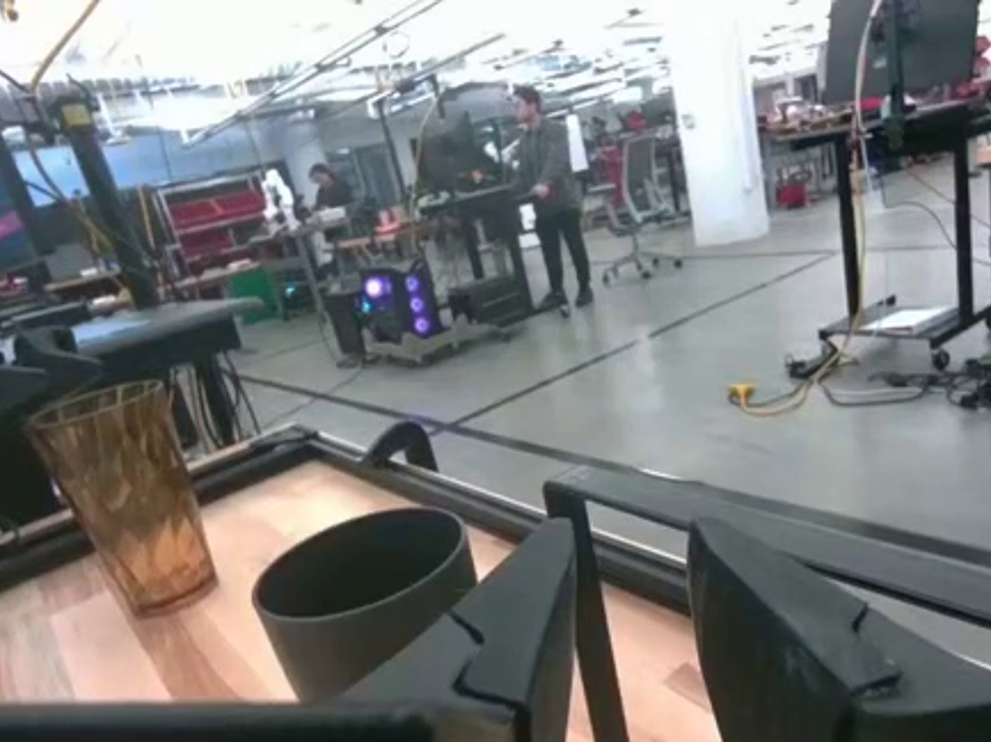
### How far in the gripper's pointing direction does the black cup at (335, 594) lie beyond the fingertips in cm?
16.0 centimeters

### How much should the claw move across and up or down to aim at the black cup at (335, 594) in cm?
left 10.1 centimeters, down 11.8 centimeters

